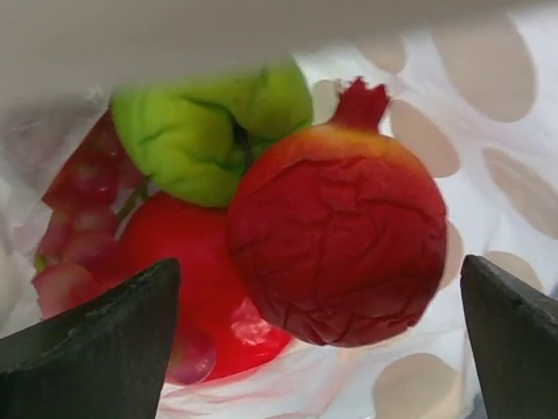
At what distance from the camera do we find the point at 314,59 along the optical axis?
0.259m

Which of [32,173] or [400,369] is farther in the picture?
[400,369]

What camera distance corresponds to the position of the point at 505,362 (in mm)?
110

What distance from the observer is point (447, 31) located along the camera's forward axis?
1.023 ft

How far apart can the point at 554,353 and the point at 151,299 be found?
0.291 ft

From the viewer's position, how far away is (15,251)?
20.6 centimetres

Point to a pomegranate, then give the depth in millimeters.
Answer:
(335, 236), 129 millimeters

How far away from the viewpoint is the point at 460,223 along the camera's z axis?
1.141ft

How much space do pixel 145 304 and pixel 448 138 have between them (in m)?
0.257

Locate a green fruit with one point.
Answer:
(203, 130)

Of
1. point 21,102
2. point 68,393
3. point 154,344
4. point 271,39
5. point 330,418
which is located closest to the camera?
point 68,393

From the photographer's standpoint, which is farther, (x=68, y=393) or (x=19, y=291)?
(x=19, y=291)

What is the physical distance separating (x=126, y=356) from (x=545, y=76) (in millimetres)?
384

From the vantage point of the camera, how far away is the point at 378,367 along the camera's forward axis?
330 millimetres

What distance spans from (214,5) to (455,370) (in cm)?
30.1

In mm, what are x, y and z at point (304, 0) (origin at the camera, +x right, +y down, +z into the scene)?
(12, -101, 246)

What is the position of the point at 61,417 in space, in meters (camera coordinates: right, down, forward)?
(-0.035, 0.033, 0.087)

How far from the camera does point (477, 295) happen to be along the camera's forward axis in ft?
0.427

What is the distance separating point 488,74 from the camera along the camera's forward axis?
34.1 cm
